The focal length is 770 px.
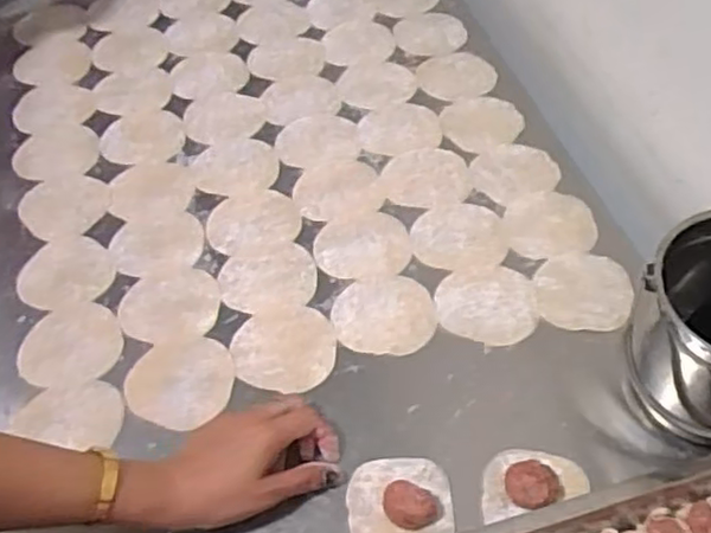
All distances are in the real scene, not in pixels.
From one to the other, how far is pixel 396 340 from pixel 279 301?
0.362ft

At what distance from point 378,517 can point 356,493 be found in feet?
0.080

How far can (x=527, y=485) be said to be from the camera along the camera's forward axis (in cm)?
54.2

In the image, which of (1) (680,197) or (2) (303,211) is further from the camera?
(2) (303,211)

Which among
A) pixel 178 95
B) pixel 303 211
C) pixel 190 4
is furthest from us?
pixel 190 4

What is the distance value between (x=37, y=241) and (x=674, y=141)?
1.939 feet

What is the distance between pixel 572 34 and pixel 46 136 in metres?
0.563

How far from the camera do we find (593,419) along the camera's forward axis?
0.592 metres

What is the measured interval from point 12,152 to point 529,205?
53.3cm

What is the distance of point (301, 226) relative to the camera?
734 millimetres

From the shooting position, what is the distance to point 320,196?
75.7 centimetres

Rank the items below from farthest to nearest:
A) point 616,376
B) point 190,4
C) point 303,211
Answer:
point 190,4, point 303,211, point 616,376

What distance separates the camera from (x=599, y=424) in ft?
1.936

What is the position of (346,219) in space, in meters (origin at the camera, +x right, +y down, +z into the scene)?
(-0.008, -0.044, 0.734)

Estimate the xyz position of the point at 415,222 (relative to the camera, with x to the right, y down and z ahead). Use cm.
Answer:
(5.6, -4.1, 72.1)

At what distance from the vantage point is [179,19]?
945 mm

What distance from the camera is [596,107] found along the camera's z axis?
76.0 centimetres

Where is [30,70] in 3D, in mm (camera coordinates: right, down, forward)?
(-375, -226, 906)

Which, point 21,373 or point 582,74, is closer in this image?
point 21,373

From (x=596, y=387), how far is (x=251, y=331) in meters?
0.285

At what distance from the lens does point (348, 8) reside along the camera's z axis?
95.6cm

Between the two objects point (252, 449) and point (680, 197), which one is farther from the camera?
point (680, 197)

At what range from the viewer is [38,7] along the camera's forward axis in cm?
99.0
